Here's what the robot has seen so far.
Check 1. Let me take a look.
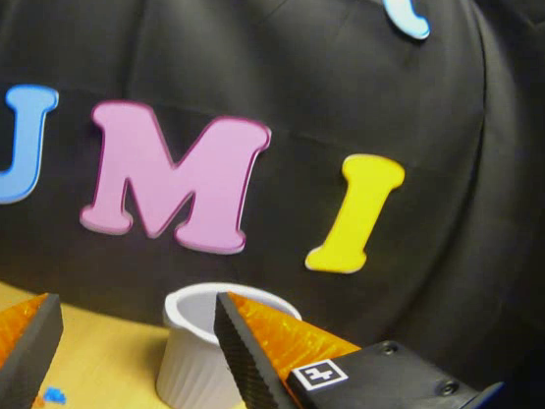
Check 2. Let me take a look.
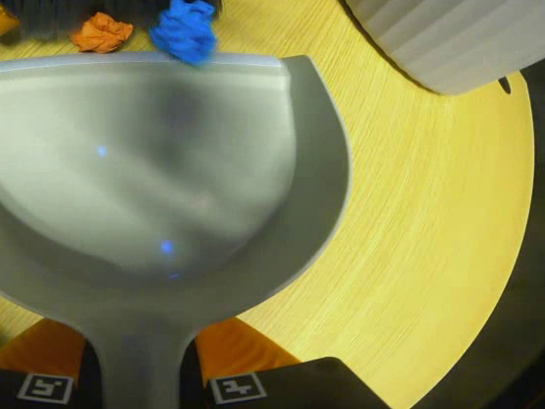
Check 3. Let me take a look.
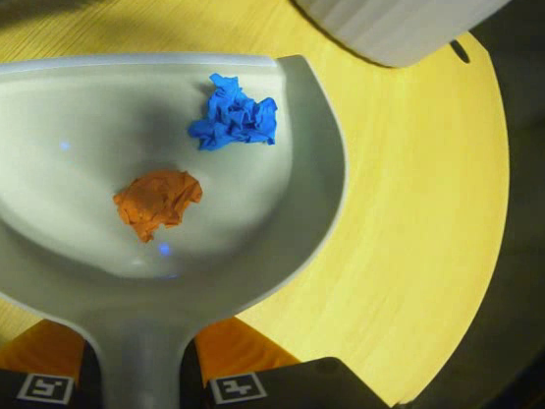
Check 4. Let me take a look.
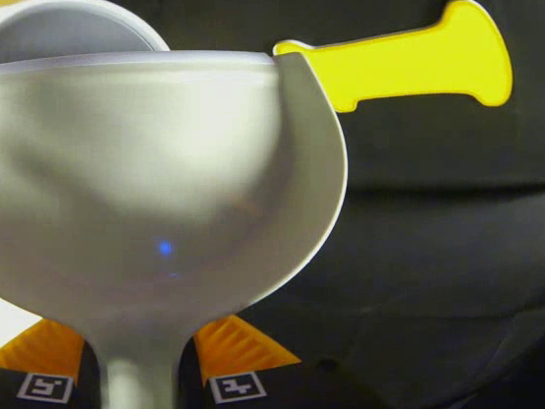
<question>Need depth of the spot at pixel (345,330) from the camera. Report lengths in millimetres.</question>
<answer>roughly 600 millimeters</answer>
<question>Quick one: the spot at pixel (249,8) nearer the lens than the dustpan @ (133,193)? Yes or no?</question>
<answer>no</answer>
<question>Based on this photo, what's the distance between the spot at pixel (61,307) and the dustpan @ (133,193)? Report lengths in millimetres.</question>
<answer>roughly 78 millimeters</answer>
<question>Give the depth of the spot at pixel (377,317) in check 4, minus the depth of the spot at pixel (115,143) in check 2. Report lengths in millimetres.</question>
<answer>438 millimeters</answer>
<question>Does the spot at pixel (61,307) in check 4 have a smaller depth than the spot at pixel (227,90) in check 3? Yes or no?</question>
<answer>yes</answer>
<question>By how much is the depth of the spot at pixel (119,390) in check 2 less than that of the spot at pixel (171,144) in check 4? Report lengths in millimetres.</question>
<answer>83 millimeters</answer>
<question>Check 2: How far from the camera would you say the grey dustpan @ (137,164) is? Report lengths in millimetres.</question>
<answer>roughly 157 millimeters</answer>
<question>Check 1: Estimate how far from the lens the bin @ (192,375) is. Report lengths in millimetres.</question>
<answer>roughly 443 millimeters</answer>
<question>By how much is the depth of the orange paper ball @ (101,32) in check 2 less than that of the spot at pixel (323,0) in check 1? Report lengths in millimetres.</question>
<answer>401 millimeters</answer>
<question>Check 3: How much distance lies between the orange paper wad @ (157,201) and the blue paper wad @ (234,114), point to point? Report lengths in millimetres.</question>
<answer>roughly 70 millimeters</answer>
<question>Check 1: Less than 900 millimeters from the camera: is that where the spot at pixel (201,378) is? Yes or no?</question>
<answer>yes</answer>
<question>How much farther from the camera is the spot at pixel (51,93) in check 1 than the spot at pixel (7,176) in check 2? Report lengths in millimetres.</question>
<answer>334 millimeters</answer>
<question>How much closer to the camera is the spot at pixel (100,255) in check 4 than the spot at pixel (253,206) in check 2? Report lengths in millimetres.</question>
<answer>39 millimeters</answer>
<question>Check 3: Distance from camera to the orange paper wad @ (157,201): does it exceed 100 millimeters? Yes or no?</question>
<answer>yes</answer>
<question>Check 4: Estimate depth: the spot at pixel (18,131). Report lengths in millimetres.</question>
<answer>roughly 123 millimeters</answer>
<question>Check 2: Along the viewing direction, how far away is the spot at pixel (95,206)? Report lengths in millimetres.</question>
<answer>roughly 147 millimeters</answer>
